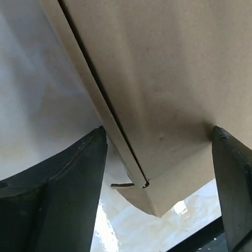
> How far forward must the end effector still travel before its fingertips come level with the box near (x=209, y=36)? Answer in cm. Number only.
2.2
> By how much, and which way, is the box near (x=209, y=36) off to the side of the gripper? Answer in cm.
right: 2.3
